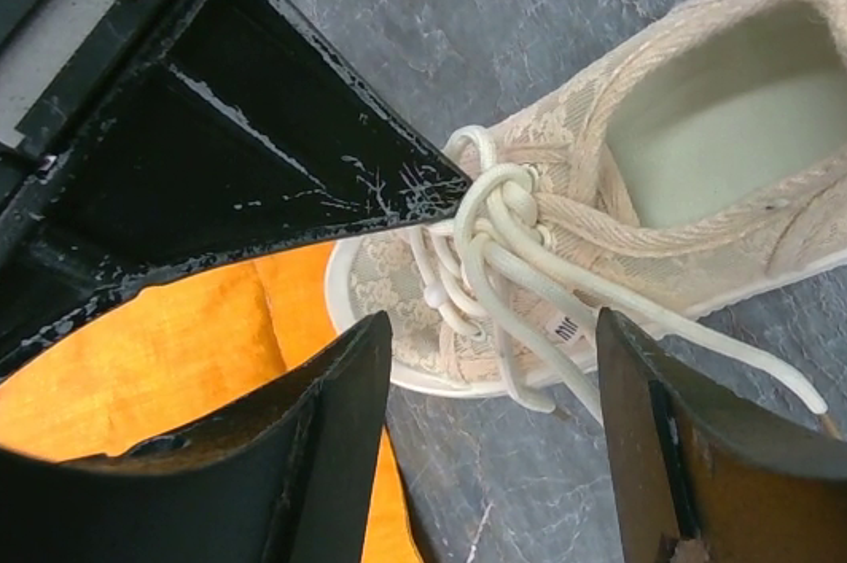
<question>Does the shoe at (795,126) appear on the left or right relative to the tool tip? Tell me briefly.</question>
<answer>The answer is right.</answer>
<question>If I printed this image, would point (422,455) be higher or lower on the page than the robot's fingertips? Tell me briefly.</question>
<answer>Point (422,455) is lower in the image.</answer>
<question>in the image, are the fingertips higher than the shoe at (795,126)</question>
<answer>No.</answer>
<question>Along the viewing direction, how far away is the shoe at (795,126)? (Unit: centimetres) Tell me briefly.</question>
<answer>It's 14.7 centimeters away.</answer>
